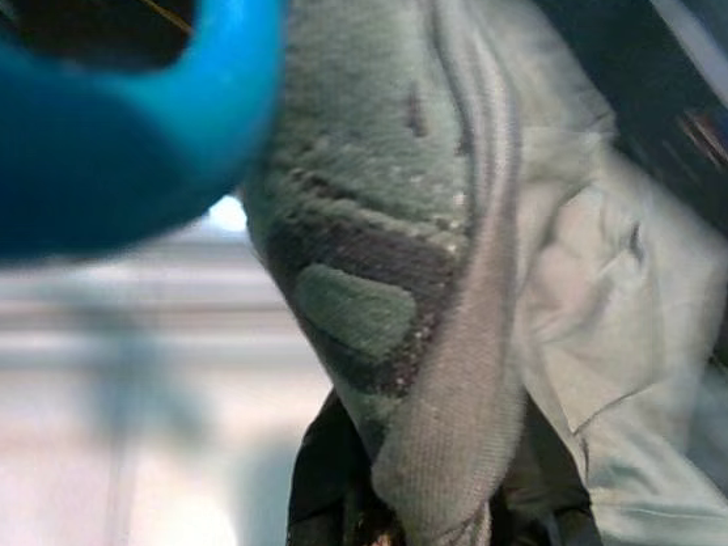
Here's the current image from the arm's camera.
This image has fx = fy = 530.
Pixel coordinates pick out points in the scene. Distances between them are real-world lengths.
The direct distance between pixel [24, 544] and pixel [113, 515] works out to 3.8 in.
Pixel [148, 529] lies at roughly 25.9 in from the camera.
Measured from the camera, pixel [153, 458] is 27.8 in away.
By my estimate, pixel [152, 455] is 27.8 in from the camera.
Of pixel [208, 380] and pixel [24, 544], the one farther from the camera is pixel [208, 380].
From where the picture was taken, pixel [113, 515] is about 26.0 in away.
